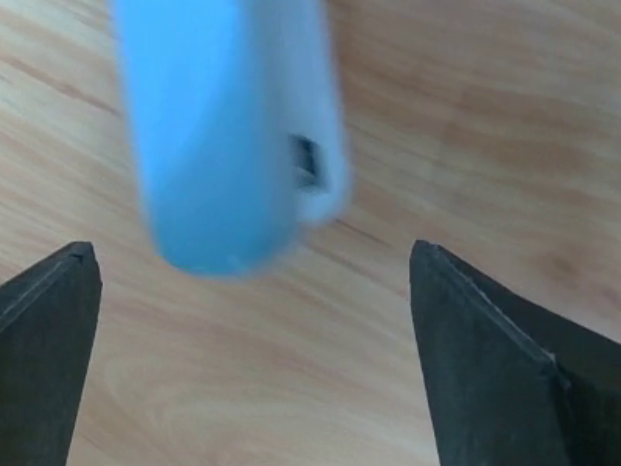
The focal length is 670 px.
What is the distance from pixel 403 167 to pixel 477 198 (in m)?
0.018

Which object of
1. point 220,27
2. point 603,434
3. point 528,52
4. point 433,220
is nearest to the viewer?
point 603,434

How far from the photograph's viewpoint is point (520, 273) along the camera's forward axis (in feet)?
0.525

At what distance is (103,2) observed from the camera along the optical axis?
167 mm

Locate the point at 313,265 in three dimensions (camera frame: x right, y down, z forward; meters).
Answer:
(0.000, 0.008, 0.176)

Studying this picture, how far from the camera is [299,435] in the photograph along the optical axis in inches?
7.84

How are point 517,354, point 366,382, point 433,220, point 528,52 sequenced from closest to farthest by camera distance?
point 517,354
point 528,52
point 433,220
point 366,382

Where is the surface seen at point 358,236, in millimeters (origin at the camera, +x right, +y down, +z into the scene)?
(12, 0, 169)

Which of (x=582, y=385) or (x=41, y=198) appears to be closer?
(x=582, y=385)

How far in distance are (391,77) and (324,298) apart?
6.1cm

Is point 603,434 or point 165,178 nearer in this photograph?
point 603,434

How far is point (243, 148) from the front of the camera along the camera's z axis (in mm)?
116

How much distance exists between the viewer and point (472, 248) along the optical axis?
16.1cm

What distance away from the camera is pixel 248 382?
7.81 inches

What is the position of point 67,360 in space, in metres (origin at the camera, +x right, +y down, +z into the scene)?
(-0.045, 0.024, 0.123)

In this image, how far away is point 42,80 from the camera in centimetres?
18.2

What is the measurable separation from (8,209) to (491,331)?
0.162 m

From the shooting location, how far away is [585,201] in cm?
14.9

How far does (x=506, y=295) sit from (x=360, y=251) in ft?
0.204

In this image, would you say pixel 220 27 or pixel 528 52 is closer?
pixel 220 27

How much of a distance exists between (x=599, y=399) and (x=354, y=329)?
112mm

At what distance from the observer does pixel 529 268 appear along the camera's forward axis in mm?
159

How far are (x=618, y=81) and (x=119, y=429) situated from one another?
181 mm
